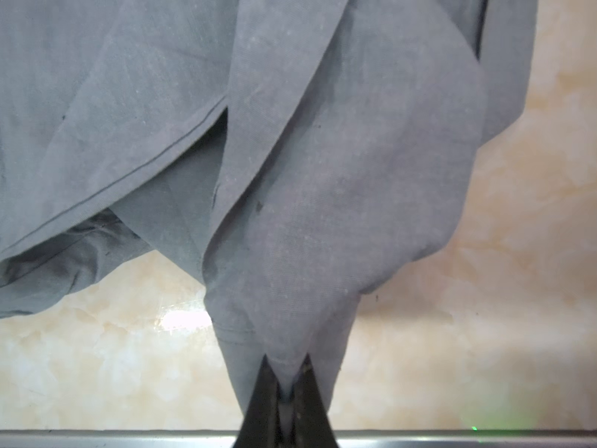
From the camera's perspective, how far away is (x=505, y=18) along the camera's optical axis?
0.141 m

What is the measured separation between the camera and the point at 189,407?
16.7cm

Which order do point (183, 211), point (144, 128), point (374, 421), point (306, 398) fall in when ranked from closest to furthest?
point (306, 398) < point (144, 128) < point (183, 211) < point (374, 421)

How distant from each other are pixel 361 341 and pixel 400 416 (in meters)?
0.051

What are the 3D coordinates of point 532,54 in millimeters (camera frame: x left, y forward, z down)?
(-126, 144, -86)

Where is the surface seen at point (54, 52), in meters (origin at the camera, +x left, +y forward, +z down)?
(0.144, 0.140, -0.095)

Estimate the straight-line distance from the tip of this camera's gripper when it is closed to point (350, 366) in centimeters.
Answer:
8.6

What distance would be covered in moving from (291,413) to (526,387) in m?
0.172

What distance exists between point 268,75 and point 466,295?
0.160 meters

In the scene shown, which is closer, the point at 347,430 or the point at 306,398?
the point at 306,398

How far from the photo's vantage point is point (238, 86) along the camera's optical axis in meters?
0.103

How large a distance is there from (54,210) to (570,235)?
0.895 feet

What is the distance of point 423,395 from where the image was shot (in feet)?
0.530

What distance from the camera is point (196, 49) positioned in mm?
123

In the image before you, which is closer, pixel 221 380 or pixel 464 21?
pixel 464 21

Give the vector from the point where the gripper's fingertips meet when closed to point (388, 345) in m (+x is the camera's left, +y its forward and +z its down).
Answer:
(-0.063, 0.067, 0.020)

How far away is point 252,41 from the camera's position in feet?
0.336

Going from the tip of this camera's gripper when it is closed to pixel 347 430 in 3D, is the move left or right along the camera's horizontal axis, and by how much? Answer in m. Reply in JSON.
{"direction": "right", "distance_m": 0.039}

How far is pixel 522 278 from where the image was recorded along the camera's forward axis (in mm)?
157

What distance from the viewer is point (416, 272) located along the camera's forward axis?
15.8 cm

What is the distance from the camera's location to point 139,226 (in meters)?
0.138

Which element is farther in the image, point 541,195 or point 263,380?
point 541,195

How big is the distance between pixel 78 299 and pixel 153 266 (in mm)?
61

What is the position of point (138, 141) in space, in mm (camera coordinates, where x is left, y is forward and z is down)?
(78, 118, -38)

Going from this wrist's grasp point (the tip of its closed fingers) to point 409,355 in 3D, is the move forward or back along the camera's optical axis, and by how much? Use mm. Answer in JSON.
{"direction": "forward", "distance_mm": 67}

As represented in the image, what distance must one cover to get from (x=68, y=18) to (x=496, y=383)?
327mm

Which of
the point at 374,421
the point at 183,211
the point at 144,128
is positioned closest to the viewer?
the point at 144,128
